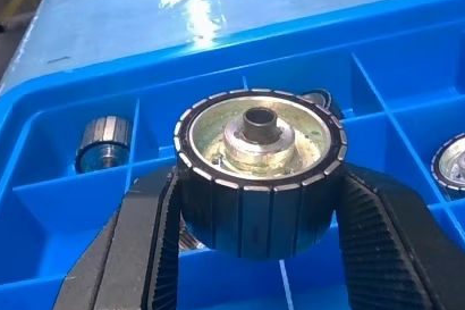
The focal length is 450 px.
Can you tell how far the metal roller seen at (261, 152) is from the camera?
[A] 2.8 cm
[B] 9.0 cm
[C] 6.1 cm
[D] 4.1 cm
[B]

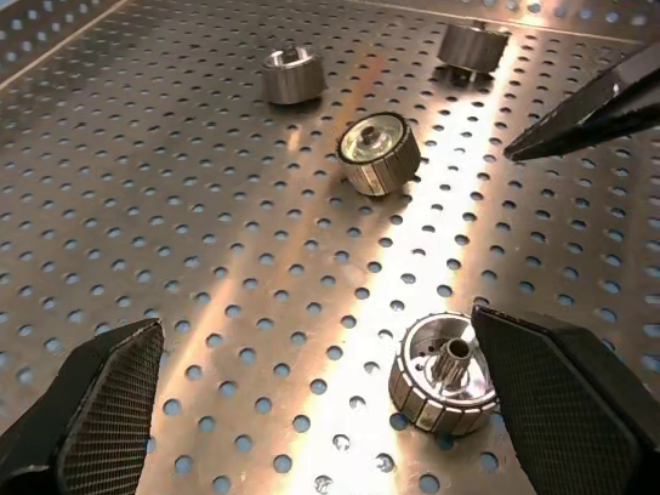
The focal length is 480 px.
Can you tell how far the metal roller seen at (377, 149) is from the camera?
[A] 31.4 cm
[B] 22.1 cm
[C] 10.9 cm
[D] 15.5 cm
[B]

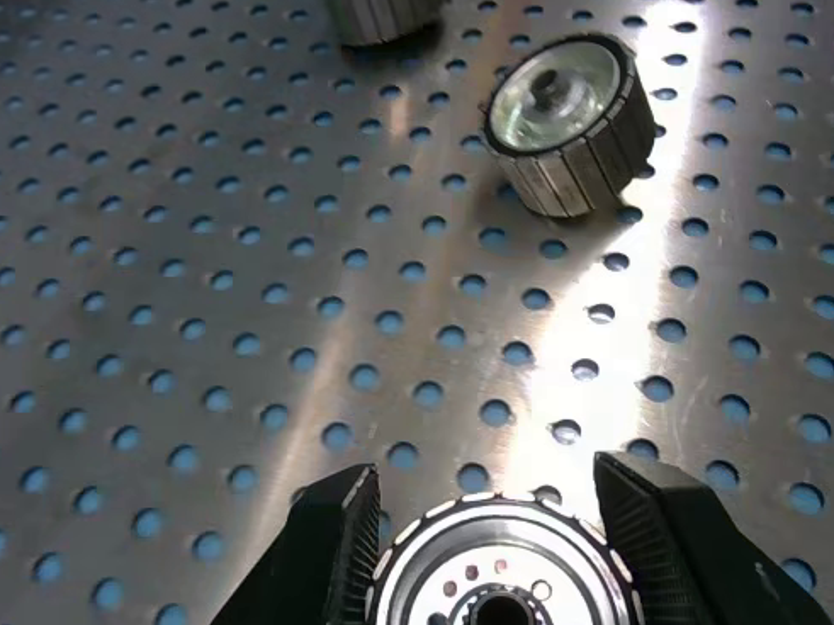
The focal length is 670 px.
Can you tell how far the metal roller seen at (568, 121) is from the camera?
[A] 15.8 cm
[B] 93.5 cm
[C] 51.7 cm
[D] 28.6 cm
[A]

